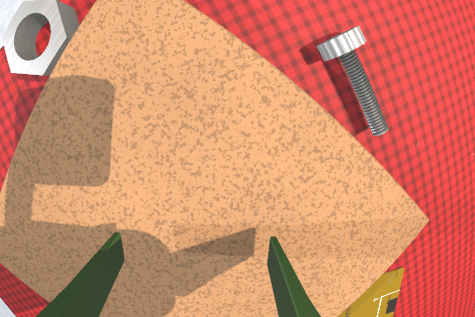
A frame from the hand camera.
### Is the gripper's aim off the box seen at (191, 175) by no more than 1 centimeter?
No.

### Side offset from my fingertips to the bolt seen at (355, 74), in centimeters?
Right 7.6 centimeters.

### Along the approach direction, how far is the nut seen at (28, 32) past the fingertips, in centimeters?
2.6 centimeters.

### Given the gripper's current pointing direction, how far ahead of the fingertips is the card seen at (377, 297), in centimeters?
3.5 centimeters.

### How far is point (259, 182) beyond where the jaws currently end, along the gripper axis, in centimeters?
1.3 centimeters.

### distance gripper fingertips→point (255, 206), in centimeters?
3.5 centimeters.

